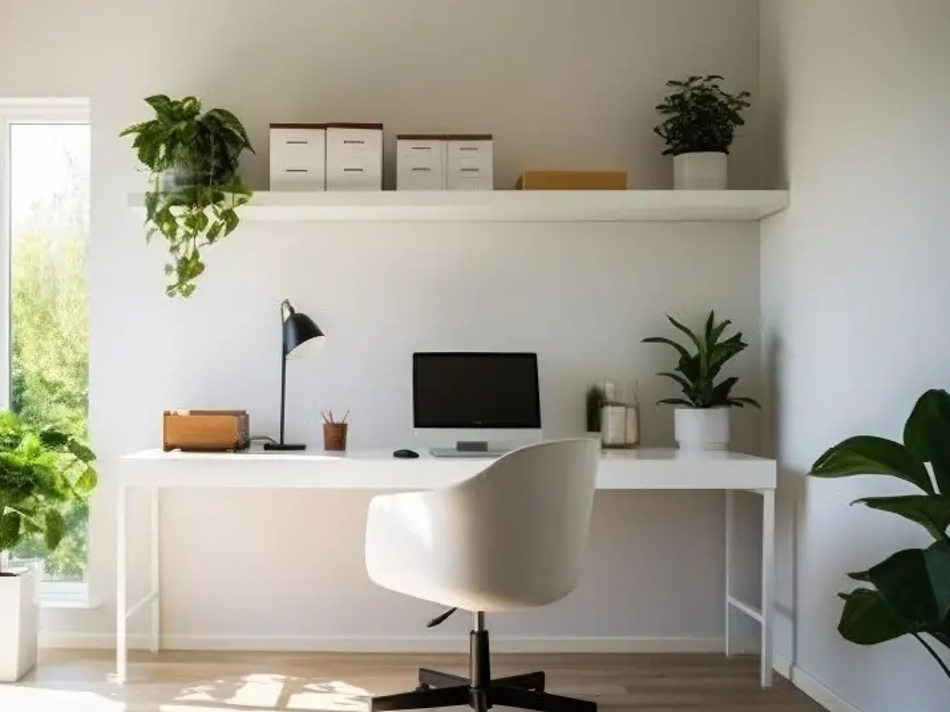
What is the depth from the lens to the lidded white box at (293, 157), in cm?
355.5
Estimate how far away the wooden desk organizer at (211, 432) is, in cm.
350.2
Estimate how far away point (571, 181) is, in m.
3.477
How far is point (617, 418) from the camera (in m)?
3.602
